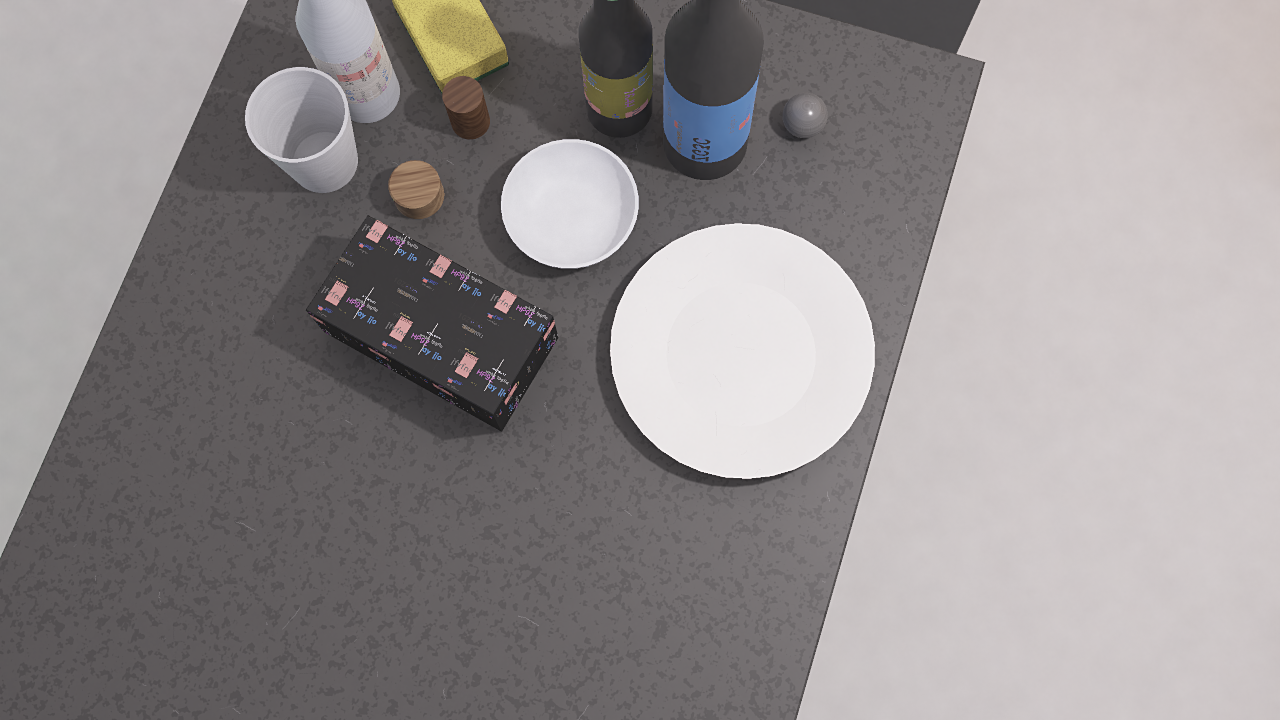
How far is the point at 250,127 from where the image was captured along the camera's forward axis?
1128 mm

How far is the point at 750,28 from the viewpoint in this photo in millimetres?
1018

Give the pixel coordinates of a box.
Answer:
[434, 322]

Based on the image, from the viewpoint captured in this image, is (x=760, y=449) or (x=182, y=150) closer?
(x=760, y=449)

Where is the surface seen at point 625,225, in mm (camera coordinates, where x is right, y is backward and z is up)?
(-13, -1185, 117)

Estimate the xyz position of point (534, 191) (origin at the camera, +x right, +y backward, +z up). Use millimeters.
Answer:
(-93, -1206, 149)

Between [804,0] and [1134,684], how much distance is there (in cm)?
98.6

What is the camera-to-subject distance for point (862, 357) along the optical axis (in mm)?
1153

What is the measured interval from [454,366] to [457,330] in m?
0.030

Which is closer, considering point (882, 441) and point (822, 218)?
point (822, 218)

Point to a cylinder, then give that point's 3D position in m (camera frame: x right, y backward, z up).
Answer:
[416,189], at (-0.194, -1.185, 0.148)

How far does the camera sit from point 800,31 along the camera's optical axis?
1.253 m

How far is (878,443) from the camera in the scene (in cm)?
183.5

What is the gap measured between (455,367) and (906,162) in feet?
1.451

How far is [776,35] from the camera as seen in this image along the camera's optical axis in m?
1.252

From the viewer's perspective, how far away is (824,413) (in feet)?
3.763

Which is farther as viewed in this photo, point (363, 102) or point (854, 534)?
point (854, 534)

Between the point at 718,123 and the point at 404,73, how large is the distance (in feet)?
1.051

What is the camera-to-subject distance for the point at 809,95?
3.927ft
